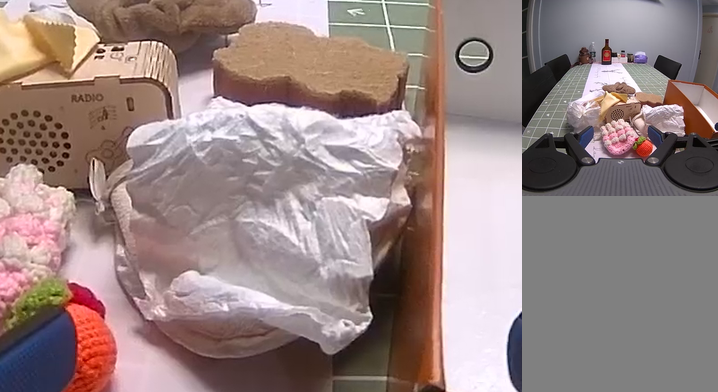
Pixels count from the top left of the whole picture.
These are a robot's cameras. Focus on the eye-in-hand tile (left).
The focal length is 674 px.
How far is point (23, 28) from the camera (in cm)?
34.8
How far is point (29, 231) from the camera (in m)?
0.280
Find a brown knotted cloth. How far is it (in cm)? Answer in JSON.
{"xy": [162, 1], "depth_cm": 44.1}
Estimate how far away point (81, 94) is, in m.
0.327
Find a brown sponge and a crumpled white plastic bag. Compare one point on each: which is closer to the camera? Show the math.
Brown sponge: at (310, 70), depth ≈ 41.8 cm
Crumpled white plastic bag: at (269, 211), depth ≈ 26.6 cm
Compare the depths: 26.6 < 41.8
Closer to the camera: crumpled white plastic bag
